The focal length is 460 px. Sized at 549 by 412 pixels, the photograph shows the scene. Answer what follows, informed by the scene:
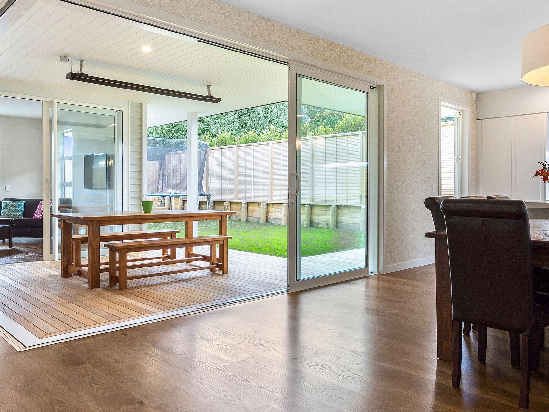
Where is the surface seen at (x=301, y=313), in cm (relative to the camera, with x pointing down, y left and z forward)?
(86, -22, 365)

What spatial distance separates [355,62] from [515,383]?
3.70 metres

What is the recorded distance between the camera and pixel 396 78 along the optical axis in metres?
5.60

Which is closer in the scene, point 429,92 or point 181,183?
point 429,92

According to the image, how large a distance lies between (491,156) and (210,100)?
4270 millimetres

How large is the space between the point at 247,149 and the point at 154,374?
28.3 feet

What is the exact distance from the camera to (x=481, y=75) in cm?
606

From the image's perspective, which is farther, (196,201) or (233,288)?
(196,201)

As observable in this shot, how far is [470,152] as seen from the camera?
686cm

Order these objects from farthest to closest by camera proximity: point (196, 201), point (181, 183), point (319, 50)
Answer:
point (181, 183) > point (196, 201) > point (319, 50)

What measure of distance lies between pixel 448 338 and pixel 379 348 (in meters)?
0.42

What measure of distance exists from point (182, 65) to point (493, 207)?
441 centimetres

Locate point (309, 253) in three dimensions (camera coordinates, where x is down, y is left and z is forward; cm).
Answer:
(47, -35, 461)

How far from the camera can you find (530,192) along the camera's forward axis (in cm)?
637

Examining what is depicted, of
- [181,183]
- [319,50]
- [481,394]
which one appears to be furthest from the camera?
[181,183]

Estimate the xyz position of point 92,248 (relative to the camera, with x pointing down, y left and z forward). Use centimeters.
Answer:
(43, 183, 471)

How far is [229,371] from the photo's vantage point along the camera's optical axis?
8.10 feet

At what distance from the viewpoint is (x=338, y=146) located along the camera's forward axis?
4.89 metres

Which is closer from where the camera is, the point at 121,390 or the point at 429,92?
the point at 121,390

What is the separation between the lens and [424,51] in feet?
16.7

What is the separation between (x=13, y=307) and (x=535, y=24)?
5.26 meters

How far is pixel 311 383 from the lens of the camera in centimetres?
232

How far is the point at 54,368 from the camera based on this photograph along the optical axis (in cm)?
254
